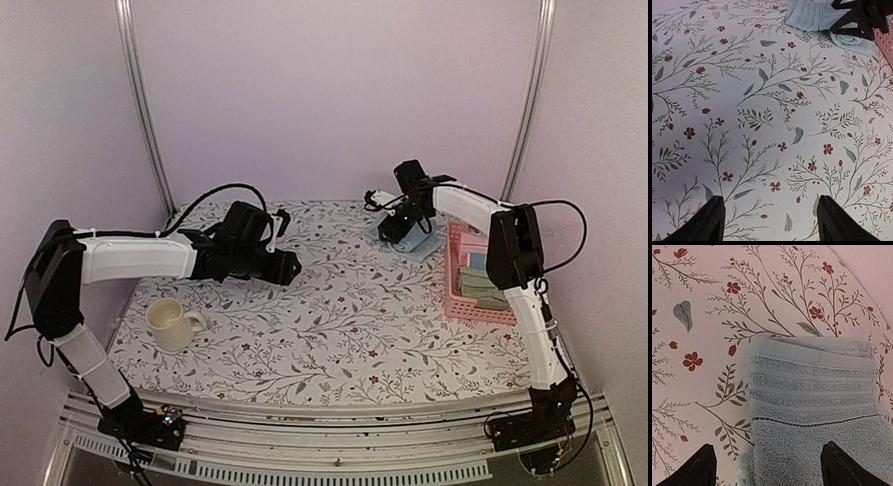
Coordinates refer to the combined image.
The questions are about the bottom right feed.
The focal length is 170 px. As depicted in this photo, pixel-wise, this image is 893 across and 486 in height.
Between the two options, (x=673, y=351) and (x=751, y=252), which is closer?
(x=673, y=351)

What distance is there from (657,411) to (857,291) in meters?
0.27

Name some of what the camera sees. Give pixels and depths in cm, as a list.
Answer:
- light blue towel (815, 396): 15.9 cm

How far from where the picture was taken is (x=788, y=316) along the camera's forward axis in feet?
0.54

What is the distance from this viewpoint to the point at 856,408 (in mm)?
170

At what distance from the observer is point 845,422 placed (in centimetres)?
16.1

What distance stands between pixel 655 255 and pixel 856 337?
25.5 cm

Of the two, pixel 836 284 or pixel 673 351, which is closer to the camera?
pixel 673 351

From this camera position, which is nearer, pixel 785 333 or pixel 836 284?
pixel 785 333

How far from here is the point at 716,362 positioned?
0.14 m

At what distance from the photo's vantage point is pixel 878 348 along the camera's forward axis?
0.20 m

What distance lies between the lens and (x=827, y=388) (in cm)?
16.5

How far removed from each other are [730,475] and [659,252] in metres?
0.25

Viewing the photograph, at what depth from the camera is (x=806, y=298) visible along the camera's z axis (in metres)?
0.17

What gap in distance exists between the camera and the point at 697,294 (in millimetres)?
144

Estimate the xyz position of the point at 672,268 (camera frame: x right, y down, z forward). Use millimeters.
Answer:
(-104, -103, 140)

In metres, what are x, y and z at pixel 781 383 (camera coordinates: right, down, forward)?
(0.008, 0.016, 0.152)

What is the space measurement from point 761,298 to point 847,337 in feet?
0.34
